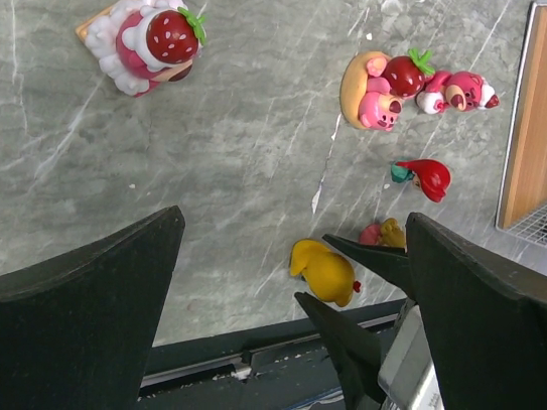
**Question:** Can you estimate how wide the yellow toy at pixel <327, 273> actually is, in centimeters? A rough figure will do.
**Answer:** 3 centimeters

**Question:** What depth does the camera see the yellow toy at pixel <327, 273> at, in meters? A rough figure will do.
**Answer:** 0.30 meters

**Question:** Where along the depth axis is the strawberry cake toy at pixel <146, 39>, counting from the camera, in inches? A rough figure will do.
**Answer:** 6 inches

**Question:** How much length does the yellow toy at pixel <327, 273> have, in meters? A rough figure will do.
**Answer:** 0.06 meters

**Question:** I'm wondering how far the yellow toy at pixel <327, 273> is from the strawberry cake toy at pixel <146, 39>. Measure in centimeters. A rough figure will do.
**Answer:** 21 centimeters

